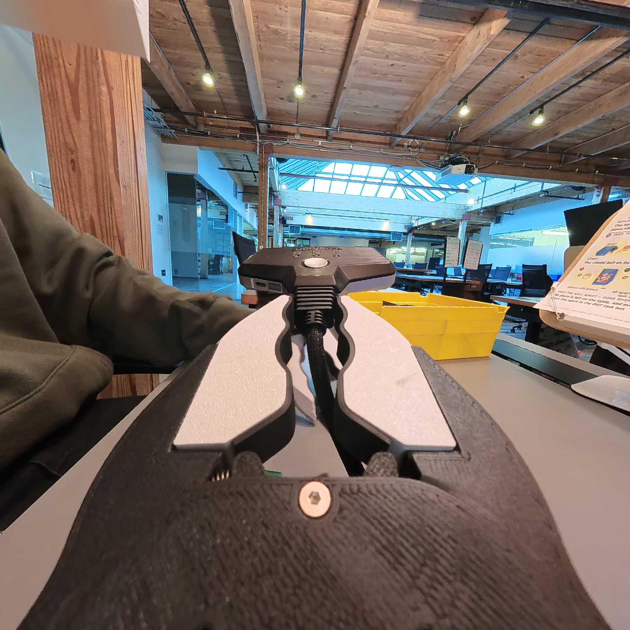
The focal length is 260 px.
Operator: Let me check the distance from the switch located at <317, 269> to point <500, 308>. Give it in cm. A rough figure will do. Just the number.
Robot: 50
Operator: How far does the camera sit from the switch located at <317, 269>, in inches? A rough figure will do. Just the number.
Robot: 6
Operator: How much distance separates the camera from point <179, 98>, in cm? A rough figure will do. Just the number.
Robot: 402
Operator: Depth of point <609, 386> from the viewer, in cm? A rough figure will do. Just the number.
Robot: 40
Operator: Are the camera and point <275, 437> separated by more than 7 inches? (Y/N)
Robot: N.
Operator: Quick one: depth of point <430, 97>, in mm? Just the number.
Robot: 3704
